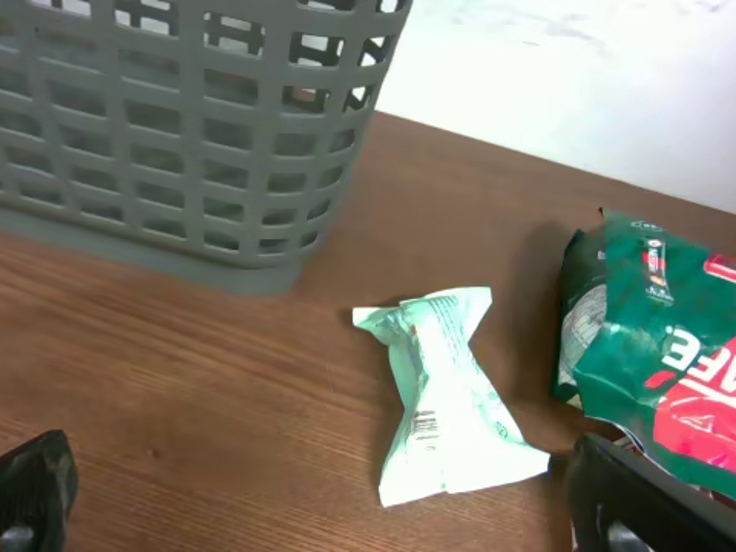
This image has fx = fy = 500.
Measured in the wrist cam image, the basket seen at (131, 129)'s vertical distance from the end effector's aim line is 3.5 cm up.
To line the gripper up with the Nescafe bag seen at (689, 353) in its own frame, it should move 19.8 cm right and 7.9 cm down.
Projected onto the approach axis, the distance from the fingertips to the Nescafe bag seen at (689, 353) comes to 15.5 cm.
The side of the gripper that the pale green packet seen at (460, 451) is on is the right.
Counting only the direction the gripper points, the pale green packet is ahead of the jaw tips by 10.7 cm.
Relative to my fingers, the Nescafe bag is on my right.
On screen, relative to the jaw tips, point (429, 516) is lower.
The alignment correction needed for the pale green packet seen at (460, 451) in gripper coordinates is 6.5 cm right and 10.2 cm down.
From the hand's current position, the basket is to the left.
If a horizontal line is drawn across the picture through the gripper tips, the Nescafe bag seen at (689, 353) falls above it.
